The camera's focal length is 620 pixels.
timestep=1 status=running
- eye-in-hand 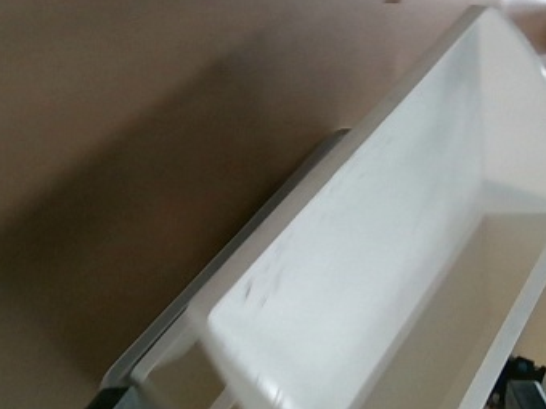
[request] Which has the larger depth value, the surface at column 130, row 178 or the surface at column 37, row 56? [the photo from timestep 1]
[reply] surface at column 130, row 178
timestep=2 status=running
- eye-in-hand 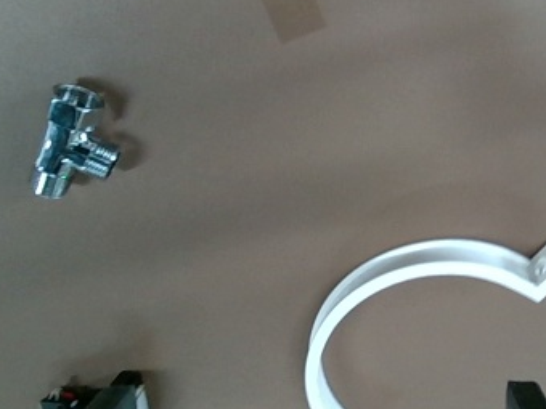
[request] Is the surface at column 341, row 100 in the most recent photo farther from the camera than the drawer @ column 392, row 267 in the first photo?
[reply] no
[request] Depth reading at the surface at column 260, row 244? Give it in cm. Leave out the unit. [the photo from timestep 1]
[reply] 27.4
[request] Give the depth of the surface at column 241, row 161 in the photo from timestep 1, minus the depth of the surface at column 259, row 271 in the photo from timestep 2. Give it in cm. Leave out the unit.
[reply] 10.7
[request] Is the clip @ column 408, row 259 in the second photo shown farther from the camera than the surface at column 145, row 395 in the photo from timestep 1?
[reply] no
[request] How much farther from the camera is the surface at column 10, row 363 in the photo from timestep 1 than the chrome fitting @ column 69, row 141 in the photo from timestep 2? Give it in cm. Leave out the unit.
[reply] 5.0
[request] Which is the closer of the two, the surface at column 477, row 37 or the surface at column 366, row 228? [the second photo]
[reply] surface at column 477, row 37
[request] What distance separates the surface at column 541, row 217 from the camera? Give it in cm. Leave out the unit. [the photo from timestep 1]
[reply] 44.0
